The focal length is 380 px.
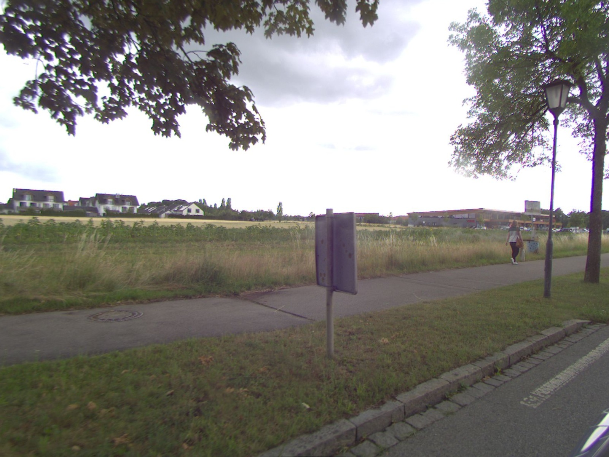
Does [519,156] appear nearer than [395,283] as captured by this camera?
No

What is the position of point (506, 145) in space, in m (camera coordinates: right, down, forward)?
(6.73, -2.66, 12.42)

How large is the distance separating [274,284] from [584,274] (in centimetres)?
934

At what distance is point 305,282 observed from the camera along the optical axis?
919 cm

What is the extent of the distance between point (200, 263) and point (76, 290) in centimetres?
235

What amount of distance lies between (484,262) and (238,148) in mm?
12437

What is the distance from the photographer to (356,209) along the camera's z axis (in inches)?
140

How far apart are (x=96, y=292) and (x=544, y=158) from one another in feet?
40.7

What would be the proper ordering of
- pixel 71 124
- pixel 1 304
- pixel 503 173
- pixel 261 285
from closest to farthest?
pixel 71 124 → pixel 1 304 → pixel 261 285 → pixel 503 173

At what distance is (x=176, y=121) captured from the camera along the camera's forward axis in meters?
4.62

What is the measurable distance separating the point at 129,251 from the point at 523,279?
13.8 metres

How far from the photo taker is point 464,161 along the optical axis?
11.4 metres

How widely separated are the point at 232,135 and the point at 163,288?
13.4 ft

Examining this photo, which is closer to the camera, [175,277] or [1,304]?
[1,304]

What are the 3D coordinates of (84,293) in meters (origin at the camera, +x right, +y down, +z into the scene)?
(-3.82, 1.08, 6.64)

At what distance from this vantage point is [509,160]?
12.4m

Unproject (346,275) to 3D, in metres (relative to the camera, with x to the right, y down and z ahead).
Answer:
(1.12, 1.20, 10.06)

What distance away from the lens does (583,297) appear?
7173 millimetres

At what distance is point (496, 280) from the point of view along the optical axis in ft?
32.6

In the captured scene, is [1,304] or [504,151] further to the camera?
[504,151]

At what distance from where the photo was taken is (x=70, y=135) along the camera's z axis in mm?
4290

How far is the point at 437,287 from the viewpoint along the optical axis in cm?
883

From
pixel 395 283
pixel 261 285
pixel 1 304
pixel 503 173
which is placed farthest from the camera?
pixel 503 173
